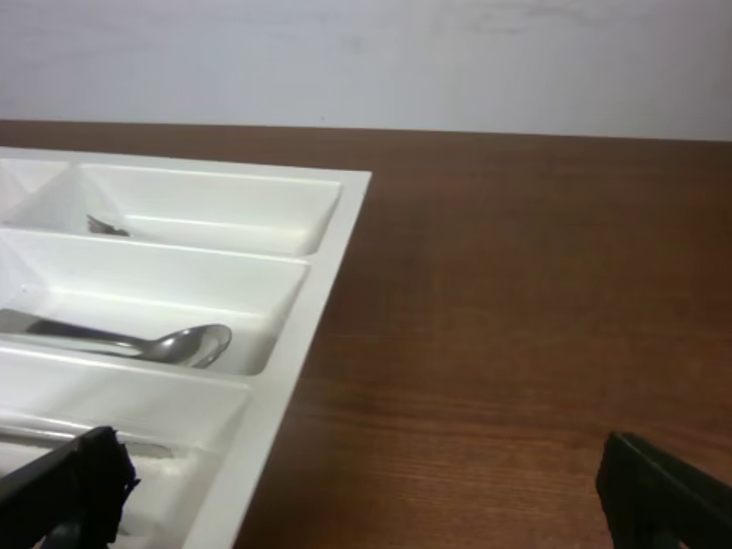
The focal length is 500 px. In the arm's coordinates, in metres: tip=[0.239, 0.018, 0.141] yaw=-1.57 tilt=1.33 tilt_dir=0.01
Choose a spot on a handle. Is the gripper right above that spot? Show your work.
Handle: at (6, 321)
Where the gripper would land: below the image
Gap right in the image ≈ -0.251 m
Gap up in the image ≈ 0.194 m
Image right, in the arm's axes = (cos(yaw), sin(yaw)) = (cos(-1.57), sin(-1.57)) = (0.001, -1.000)
Image up, in the arm's axes = (-sin(yaw), cos(yaw)) = (1.000, 0.001)
Move = gap right · image right + gap up · image up = -0.251 · (0.001, -1.000) + 0.194 · (1.000, 0.001) = (0.194, 0.251) m
Target = tip + move = (0.239, 0.018) + (0.194, 0.251) = (0.433, 0.269) m
Length of the move = √(0.194² + 0.251²) = 0.317 m
Lined up (within 0.02 m)? 0.317 ≥ 0.02, so no
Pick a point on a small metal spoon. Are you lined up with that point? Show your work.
Small metal spoon: at (189, 348)
Where the gripper would land: below the image
Gap right in the image ≈ -0.110 m
Gap up in the image ≈ 0.160 m
Image right, in the arm's axes = (cos(yaw), sin(yaw)) = (cos(-1.57), sin(-1.57)) = (0.001, -1.000)
Image up, in the arm's axes = (-sin(yaw), cos(yaw)) = (1.000, 0.001)
Move = gap right · image right + gap up · image up = -0.110 · (0.001, -1.000) + 0.160 · (1.000, 0.001) = (0.160, 0.110) m
Target = tip + move = (0.239, 0.018) + (0.160, 0.110) = (0.399, 0.128) m
Length of the move = √(0.160² + 0.110²) = 0.194 m
Lined up (within 0.02 m)? 0.194 ≥ 0.02, so no
